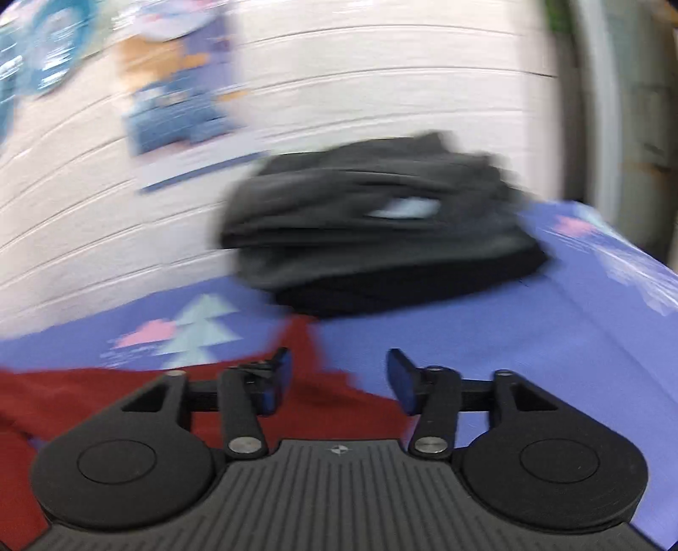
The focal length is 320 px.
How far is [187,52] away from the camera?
12.81 inches

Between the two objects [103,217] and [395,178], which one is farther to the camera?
[103,217]

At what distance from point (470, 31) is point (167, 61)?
1.549 feet

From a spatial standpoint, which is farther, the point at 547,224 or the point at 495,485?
the point at 547,224

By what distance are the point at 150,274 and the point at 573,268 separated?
1.993 feet

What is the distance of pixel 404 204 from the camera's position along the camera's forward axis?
0.758 feet

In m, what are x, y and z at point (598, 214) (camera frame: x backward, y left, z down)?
(-0.374, -0.409, -0.103)

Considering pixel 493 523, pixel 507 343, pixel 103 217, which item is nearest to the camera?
pixel 493 523

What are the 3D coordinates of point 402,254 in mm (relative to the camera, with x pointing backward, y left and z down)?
(-272, -53, -21)

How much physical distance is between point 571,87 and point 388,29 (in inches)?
15.65

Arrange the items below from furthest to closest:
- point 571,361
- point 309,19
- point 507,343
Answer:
point 309,19
point 507,343
point 571,361

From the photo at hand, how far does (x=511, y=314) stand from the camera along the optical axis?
0.822ft

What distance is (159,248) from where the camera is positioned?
45.1 centimetres

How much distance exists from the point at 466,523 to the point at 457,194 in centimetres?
23.3

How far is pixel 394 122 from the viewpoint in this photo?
428mm

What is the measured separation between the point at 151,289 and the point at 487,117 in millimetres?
643

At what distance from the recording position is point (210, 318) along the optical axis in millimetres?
335

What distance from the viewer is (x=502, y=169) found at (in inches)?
9.19

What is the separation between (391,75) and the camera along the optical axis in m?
0.39

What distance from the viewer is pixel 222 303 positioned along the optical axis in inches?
14.07

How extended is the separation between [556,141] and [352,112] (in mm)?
404

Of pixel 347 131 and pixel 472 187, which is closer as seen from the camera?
pixel 472 187

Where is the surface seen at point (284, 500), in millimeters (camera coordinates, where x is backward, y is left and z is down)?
(-42, 9, 36)
